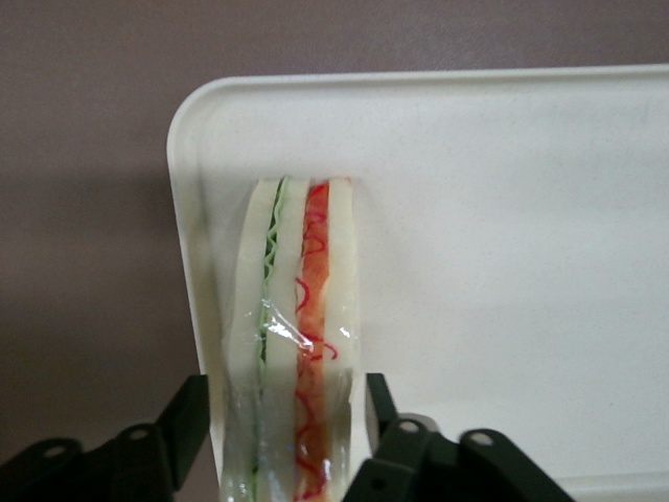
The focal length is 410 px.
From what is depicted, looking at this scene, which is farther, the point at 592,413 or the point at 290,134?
the point at 592,413

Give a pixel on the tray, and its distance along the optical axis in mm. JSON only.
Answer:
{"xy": [502, 263], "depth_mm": 222}

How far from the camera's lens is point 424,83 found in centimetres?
19.5

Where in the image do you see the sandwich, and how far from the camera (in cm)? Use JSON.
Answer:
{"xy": [295, 345], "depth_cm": 14.6}

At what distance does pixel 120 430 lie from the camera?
24.4 cm

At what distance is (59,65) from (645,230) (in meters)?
0.309

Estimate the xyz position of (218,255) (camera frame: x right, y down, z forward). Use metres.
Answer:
(-0.063, 0.000, 0.215)

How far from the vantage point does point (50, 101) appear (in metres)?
0.192

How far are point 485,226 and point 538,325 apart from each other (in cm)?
7.0

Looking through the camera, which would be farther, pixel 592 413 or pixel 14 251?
pixel 592 413

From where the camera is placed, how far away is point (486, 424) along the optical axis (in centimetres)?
25.2

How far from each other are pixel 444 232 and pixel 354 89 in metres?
0.086

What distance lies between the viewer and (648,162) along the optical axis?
0.210 m

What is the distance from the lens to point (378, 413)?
0.405 feet

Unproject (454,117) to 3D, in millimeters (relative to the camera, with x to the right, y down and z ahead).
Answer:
(58, -69, 200)

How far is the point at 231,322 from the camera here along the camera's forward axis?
15.4 cm

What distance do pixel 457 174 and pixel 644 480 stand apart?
24.7 centimetres

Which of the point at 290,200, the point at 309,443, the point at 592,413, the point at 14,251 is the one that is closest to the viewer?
the point at 309,443

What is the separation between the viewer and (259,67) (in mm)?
192
